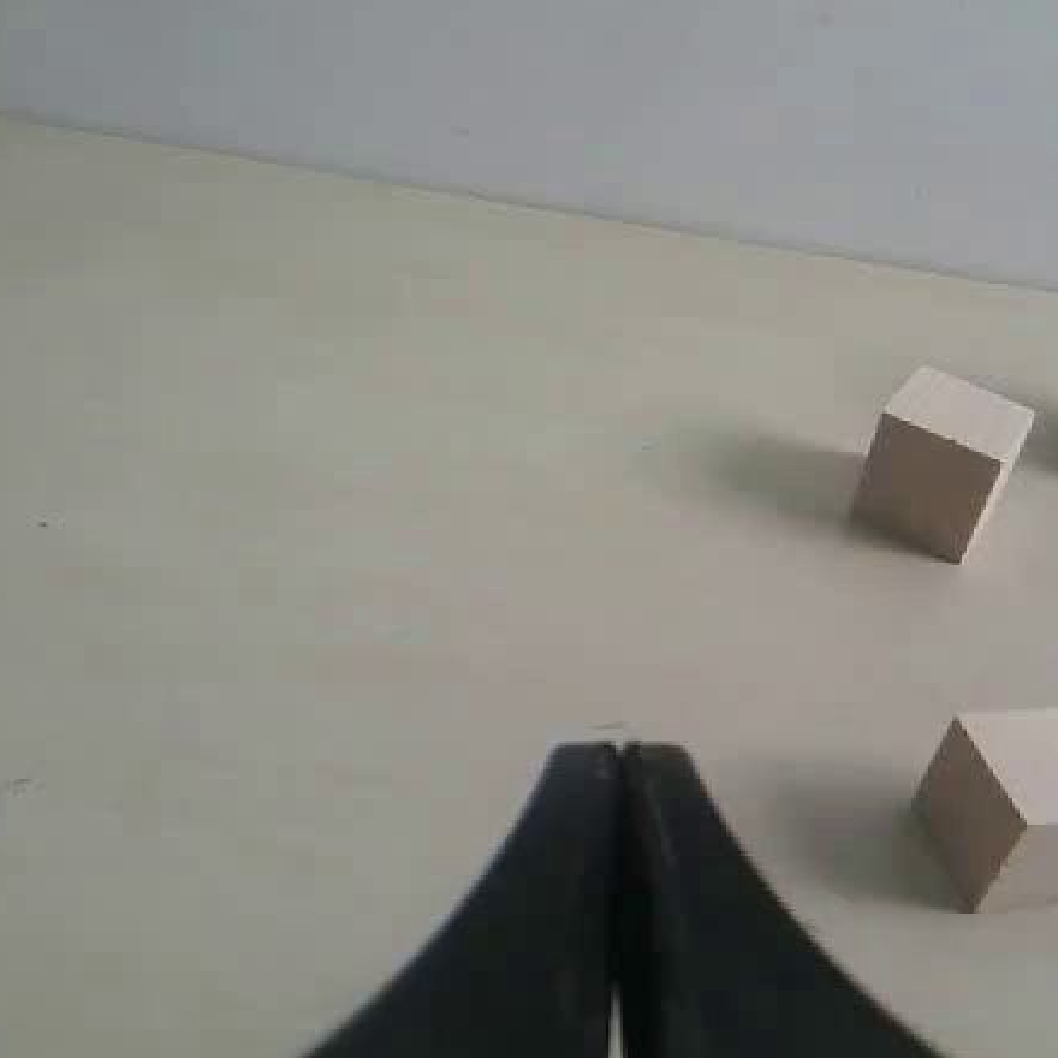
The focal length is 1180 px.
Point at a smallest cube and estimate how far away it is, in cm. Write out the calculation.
Location: (1032, 809)
Endpoints: (1027, 710), (1037, 904)
Apparent span = √((1037 - 1027)² + (904 - 710)²) = 194 px
Real span ≈ 5.3 cm
Distance from the camera = focal length × real span / apparent span = 1180 × 5.3 / 194 = 32.2 cm
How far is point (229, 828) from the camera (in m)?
0.309
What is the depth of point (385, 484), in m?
0.436
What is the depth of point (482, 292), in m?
0.573
